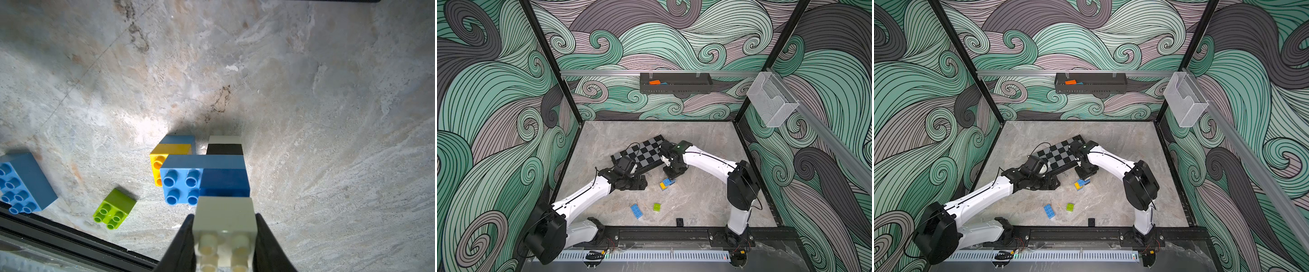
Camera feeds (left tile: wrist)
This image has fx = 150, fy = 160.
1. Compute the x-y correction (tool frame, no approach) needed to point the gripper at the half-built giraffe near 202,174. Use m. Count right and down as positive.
[-0.014, -0.019]
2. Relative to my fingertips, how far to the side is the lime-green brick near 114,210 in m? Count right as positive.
-0.130
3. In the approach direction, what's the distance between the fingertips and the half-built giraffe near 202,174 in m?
0.019
